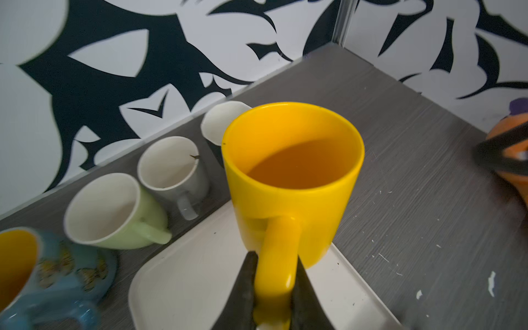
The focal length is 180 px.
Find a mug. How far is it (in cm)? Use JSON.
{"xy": [103, 210], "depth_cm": 25.4}
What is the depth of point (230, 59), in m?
0.448
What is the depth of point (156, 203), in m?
0.267
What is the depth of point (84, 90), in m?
0.315
